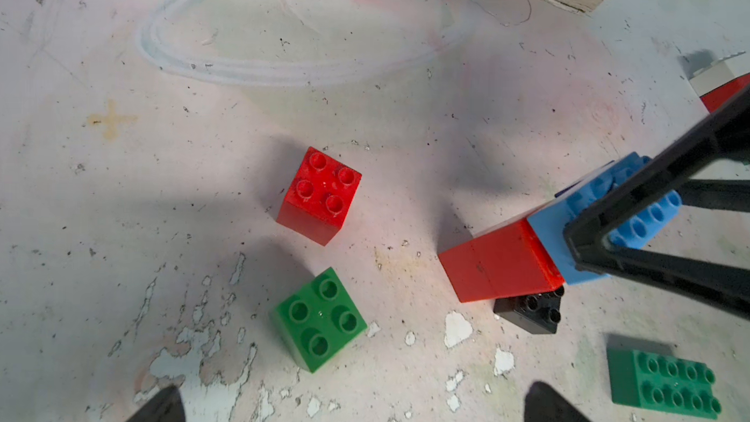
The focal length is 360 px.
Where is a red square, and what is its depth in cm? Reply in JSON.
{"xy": [320, 193], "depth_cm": 18.4}
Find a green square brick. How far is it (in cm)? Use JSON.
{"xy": [317, 316], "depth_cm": 16.3}
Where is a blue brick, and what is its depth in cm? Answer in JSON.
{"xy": [561, 211], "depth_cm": 14.6}
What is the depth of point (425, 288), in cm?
22.4
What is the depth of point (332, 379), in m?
0.193
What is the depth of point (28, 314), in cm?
16.7
